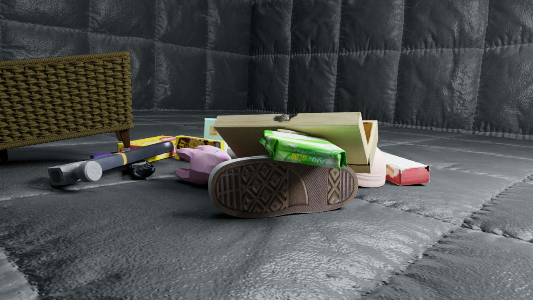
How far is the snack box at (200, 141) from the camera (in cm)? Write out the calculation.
Opposite edges: (175, 147), (225, 147)
True size parallel to the image plane ≈ 12.5 cm
Size in the image = 225 - 175 = 50 px
Focal length ≈ 380 px
Depth = focal length * true size / size in the image = 380 * 12.5 / 50 = 95.0 cm
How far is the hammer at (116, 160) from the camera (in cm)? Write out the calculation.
Opposite edges: (49, 179), (172, 150)
True size parallel to the image plane ≈ 25.8 cm
Size in the image = sqrt((172 - 49)^2 + (179 - 150)^2) = 126 px
Depth = focal length * true size / size in the image = 380 * 25.8 / 126 = 77.8 cm
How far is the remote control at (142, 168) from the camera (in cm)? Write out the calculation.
Opposite edges: (129, 173), (155, 166)
True size parallel to the image plane ≈ 5.6 cm
Size in the image = sqrt((155 - 129)^2 + (173 - 166)^2) = 27 px
Depth = focal length * true size / size in the image = 380 * 5.6 / 27 = 78.8 cm
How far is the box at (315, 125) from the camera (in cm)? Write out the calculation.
Opposite edges: (215, 129), (377, 129)
True size parallel to the image plane ≈ 30.4 cm
Size in the image = 377 - 215 = 162 px
Depth = focal length * true size / size in the image = 380 * 30.4 / 162 = 71.3 cm
